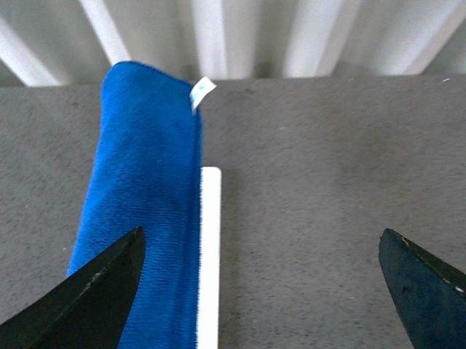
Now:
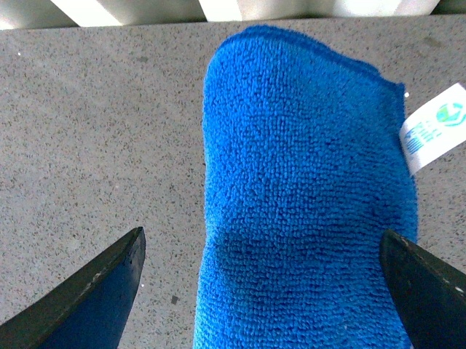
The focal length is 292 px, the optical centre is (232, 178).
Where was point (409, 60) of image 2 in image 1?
[238, 99]
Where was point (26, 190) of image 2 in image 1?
out of view
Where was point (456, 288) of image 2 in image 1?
on the gripper
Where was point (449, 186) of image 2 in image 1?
[263, 159]
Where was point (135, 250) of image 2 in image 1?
on the gripper
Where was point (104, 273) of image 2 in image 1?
on the gripper
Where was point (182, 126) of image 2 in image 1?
hidden
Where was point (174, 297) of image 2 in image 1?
hidden
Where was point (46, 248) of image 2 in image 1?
out of view
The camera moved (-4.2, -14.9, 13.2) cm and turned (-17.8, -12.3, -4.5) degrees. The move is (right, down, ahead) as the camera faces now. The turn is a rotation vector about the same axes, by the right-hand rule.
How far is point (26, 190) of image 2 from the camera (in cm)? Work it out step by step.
Same point in image 1: out of view, so can't triangulate
Depth by eye ≈ 31.4 cm
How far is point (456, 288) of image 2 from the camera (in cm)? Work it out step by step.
Same point in image 1: it moves with the camera, so can't triangulate
Depth by eye ≈ 7.1 cm
